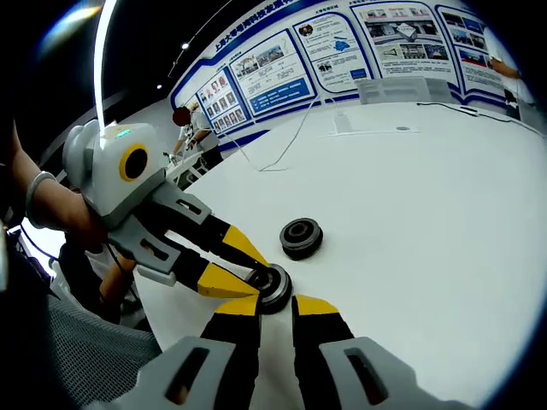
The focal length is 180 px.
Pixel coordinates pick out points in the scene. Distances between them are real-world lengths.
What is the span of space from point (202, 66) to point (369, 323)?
12.468 ft

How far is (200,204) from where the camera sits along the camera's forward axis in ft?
0.507

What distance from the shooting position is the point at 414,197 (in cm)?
17.1

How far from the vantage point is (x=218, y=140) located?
226.4 centimetres

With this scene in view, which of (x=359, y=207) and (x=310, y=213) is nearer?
(x=359, y=207)

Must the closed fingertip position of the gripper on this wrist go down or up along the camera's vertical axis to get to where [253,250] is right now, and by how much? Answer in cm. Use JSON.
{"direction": "up", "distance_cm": 2.9}

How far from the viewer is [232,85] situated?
236.5cm

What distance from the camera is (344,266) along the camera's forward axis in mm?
147

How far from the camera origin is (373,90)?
0.719 meters

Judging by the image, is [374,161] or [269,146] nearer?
[374,161]

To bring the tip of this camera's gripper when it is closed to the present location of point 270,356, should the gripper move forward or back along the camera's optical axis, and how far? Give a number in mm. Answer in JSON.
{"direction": "back", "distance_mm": 22}

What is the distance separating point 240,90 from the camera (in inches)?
92.92

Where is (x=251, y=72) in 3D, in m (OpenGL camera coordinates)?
(-0.364, 2.017, -2.036)

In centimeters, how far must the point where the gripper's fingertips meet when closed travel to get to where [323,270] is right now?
4.8

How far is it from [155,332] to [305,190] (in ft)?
0.974

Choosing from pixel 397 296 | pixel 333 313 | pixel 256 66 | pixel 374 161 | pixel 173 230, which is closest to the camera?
pixel 333 313

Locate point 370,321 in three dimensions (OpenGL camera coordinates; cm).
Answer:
(6.6, -7.8, -9.8)

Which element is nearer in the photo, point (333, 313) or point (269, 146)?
point (333, 313)

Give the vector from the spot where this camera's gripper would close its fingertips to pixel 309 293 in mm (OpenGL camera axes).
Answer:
(24, -7, -15)

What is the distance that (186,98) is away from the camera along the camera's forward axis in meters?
3.056

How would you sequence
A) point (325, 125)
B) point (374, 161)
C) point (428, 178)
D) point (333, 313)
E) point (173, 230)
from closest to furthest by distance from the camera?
1. point (333, 313)
2. point (173, 230)
3. point (428, 178)
4. point (374, 161)
5. point (325, 125)

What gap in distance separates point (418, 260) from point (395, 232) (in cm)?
4.0

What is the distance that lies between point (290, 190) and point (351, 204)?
115mm

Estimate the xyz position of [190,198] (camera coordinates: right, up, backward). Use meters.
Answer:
(-0.080, 0.012, -0.154)

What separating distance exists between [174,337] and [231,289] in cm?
11.5

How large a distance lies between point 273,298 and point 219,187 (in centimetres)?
39.6

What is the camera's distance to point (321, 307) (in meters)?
0.086
